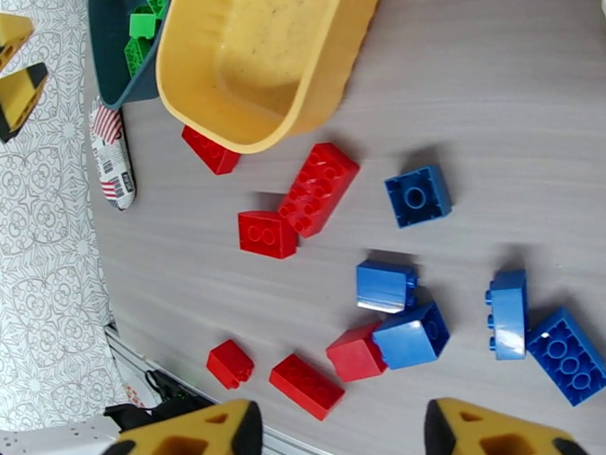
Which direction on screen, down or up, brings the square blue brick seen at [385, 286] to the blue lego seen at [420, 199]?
up

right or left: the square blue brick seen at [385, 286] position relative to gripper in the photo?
right

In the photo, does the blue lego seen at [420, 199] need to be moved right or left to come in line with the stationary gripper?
left

